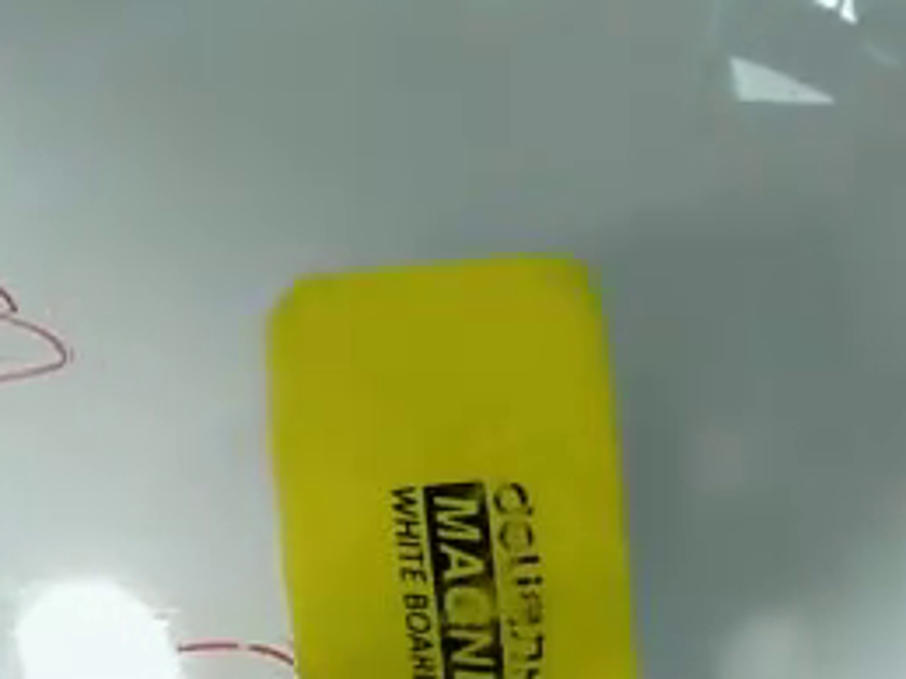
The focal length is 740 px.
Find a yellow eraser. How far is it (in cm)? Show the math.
Location: (442, 421)
Opposite edges: (293, 630), (628, 599)
Span in the image = sqrt((628 - 293)^2 + (630 - 599)^2) = 336 px
Real span ≈ 4.5 cm
Distance = focal length * real span / span in the image = 740 * 4.5 / 336 = 9.9 cm
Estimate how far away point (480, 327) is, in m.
0.099
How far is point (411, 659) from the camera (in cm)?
9.3
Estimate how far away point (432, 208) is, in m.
0.149
